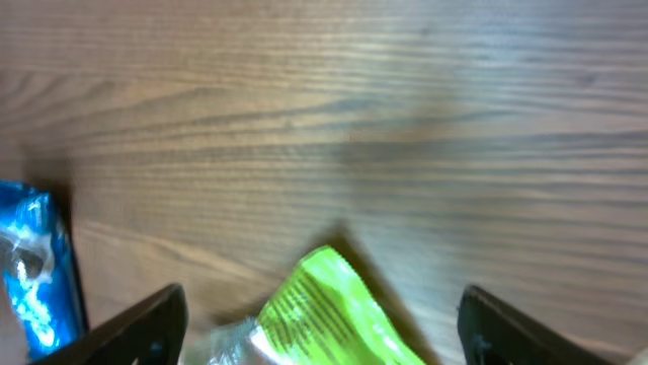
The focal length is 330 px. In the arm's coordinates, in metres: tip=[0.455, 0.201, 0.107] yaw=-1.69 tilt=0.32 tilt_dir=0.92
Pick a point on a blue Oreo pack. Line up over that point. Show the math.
Blue Oreo pack: pixel (42, 280)
Where the gripper would land: (373, 190)
Offset right in the picture ≈ -0.269 m
Offset up in the picture ≈ -0.096 m
Picture right, in the arm's axes = (cos(yaw), sin(yaw)) = (cos(-1.69), sin(-1.69)) = (-0.119, -0.993)
Picture up, in the arm's axes = (-sin(yaw), cos(yaw)) = (0.993, -0.119)
Move = offset right · picture right + offset up · picture up = -0.269 · (-0.119, -0.993) + (-0.096) · (0.993, -0.119) = (-0.063, 0.279) m
New position = tip + move = (0.455, 0.201) + (-0.063, 0.279) = (0.392, 0.480) m
Length of the move = √((-0.063)² + 0.279²) = 0.286 m
Already lined up (within 0.02 m)? 0.286 ≥ 0.02, so no
